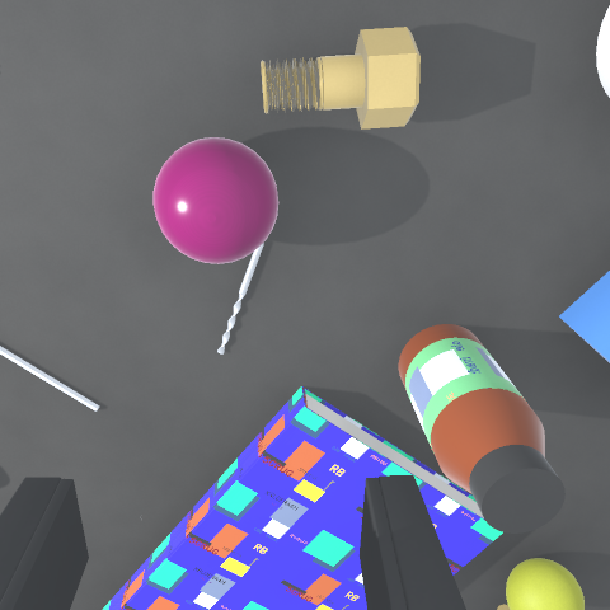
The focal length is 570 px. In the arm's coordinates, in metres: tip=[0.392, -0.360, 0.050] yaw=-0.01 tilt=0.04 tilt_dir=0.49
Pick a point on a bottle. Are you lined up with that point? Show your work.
Bottle: at (481, 428)
Spot straight below the gripper: (241, 258)
Offset right in the image ≈ 0.090 m
Offset up in the image ≈ -0.054 m
Image right, in the arm's axes = (cos(yaw), sin(yaw)) = (cos(-0.01), sin(-0.01)) = (1.000, -0.010)
Image up, in the arm's axes = (-sin(yaw), cos(yaw)) = (0.010, 1.000)
Move = offset right × image right + offset up × image up = 0.090 × (1.000, -0.010) + (-0.054) × (0.010, 1.000) = (0.089, -0.055) m
Target = tip + move = (0.392, -0.360) + (0.089, -0.055) = (0.481, -0.415) m
Length of the move = √(0.089² + (-0.055)²) = 0.105 m
Lined up (within 0.02 m)? 0.105 ≥ 0.02, so no
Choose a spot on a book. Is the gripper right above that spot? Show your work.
Book: at (294, 521)
Spot straight below the gripper: (241, 258)
Offset right in the image ≈ 0.024 m
Offset up in the image ≈ -0.155 m
Image right, in the arm's axes = (cos(yaw), sin(yaw)) = (cos(-0.01), sin(-0.01)) = (1.000, -0.010)
Image up, in the arm's axes = (-sin(yaw), cos(yaw)) = (0.010, 1.000)
Move = offset right × image right + offset up × image up = 0.024 × (1.000, -0.010) + (-0.155) × (0.010, 1.000) = (0.022, -0.155) m
Target = tip + move = (0.392, -0.360) + (0.022, -0.155) = (0.414, -0.515) m
Length of the move = √(0.022² + (-0.155)²) = 0.157 m
Lined up (within 0.02 m)? 0.157 ≥ 0.02, so no
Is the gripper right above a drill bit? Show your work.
Drill bit: at (242, 295)
Spot straight below the gripper: (241, 258)
Offset right in the image ≈ -0.002 m
Offset up in the image ≈ -0.030 m
Image right, in the arm's axes = (cos(yaw), sin(yaw)) = (cos(-0.01), sin(-0.01)) = (1.000, -0.010)
Image up, in the arm's axes = (-sin(yaw), cos(yaw)) = (0.010, 1.000)
Move = offset right × image right + offset up × image up = -0.002 × (1.000, -0.010) + (-0.030) × (0.010, 1.000) = (-0.002, -0.030) m
Target = tip + move = (0.392, -0.360) + (-0.002, -0.030) = (0.390, -0.390) m
Length of the move = √((-0.002)² + (-0.030)²) = 0.030 m
Lined up (within 0.02 m)? 0.030 ≥ 0.02, so no
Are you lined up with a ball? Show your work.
Ball: at (215, 200)
Spot straight below the gripper: (241, 258)
Offset right in the image ≈ -0.008 m
Offset up in the image ≈ 0.027 m
Image right, in the arm's axes = (cos(yaw), sin(yaw)) = (cos(-0.01), sin(-0.01)) = (1.000, -0.010)
Image up, in the arm's axes = (-sin(yaw), cos(yaw)) = (0.010, 1.000)
Move = offset right × image right + offset up × image up = -0.008 × (1.000, -0.010) + 0.027 × (0.010, 1.000) = (-0.008, 0.027) m
Target = tip + move = (0.392, -0.360) + (-0.008, 0.027) = (0.384, -0.333) m
Length of the move = √((-0.008)² + 0.027²) = 0.028 m
Lined up (within 0.02 m)? 0.028 ≥ 0.02, so no
